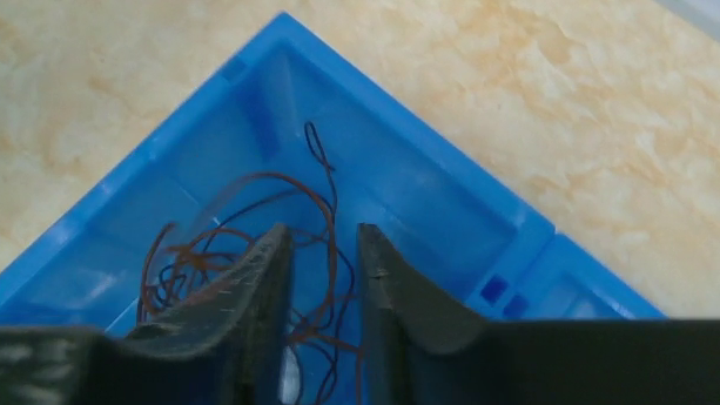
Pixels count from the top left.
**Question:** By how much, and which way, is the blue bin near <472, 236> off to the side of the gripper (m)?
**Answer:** right by 0.065 m

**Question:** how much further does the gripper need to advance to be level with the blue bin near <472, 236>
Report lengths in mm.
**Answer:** 43 mm

